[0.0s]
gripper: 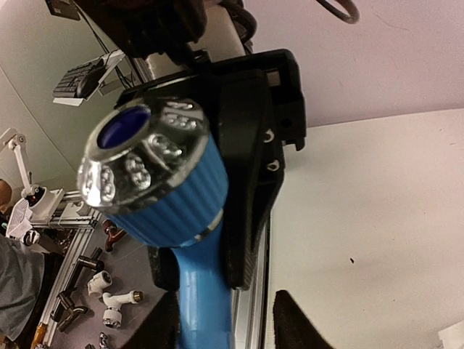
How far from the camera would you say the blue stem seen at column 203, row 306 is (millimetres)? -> ~75 mm
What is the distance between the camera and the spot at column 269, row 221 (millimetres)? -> ~523 mm
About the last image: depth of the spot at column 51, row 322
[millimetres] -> ~464 mm
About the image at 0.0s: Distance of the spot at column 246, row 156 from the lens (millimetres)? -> ~86 mm
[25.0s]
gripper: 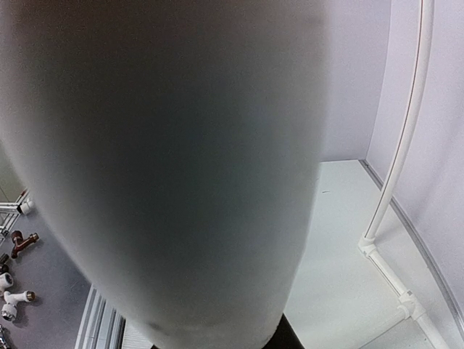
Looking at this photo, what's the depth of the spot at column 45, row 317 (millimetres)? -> ~397 mm
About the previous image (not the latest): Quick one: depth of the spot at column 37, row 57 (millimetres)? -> ~900 mm
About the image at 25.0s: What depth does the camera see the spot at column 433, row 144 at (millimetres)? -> ~491 mm
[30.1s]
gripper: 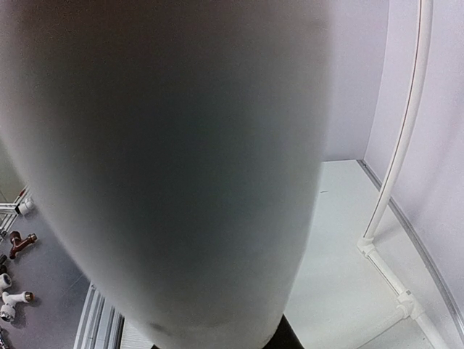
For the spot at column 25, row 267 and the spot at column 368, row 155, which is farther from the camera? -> The spot at column 368, row 155
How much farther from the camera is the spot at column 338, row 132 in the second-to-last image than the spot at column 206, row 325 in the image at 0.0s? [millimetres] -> 751 mm
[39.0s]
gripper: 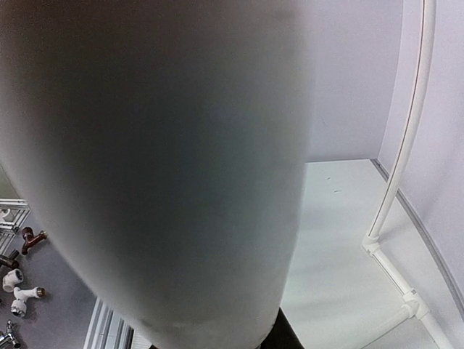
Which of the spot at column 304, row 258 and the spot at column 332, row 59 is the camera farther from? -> The spot at column 332, row 59
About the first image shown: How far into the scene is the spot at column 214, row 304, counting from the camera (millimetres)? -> ~75 mm
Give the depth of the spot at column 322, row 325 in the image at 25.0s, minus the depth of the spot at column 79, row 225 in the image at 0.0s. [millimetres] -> -275 mm
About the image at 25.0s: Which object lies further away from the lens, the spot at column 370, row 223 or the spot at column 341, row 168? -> The spot at column 341, row 168
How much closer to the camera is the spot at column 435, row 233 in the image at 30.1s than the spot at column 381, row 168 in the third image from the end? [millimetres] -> 311 mm
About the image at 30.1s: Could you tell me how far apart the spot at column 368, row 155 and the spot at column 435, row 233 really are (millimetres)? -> ~440 mm
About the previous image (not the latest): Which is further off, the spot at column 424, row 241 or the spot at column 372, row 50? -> The spot at column 372, row 50
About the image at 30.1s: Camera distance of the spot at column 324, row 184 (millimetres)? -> ~727 mm
